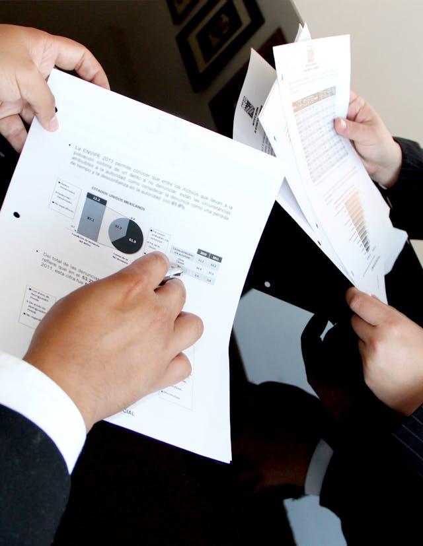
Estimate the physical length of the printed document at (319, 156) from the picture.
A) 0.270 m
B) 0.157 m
A
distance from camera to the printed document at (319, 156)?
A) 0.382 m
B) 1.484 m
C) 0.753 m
C
